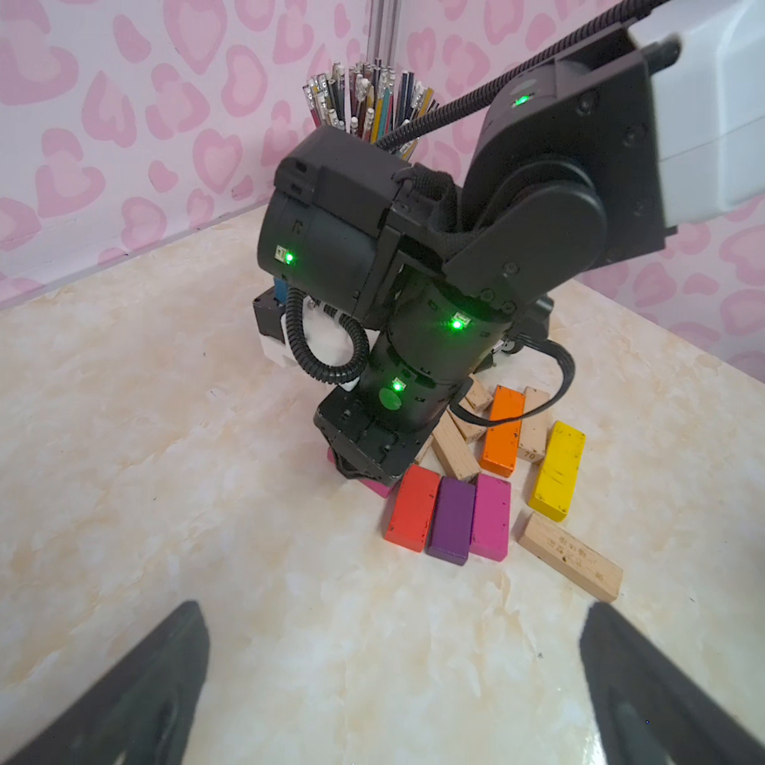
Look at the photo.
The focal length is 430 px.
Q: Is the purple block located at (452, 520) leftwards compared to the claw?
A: no
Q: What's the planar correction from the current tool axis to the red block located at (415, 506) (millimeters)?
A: right by 16 mm, down by 144 mm
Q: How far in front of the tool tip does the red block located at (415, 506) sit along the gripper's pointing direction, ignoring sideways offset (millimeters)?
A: 193 mm
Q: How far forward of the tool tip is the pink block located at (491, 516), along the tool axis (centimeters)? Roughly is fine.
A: 19 cm
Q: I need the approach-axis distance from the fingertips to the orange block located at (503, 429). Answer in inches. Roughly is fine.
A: 11 in
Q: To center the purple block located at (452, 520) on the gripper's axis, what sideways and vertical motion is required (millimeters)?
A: right by 45 mm, down by 151 mm
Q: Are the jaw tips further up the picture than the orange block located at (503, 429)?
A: no
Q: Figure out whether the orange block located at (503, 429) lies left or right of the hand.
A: right
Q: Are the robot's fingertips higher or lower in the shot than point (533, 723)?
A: higher
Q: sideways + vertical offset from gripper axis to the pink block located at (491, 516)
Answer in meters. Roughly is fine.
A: right by 0.08 m, down by 0.16 m
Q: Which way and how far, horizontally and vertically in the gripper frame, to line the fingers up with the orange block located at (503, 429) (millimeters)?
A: right by 100 mm, down by 128 mm
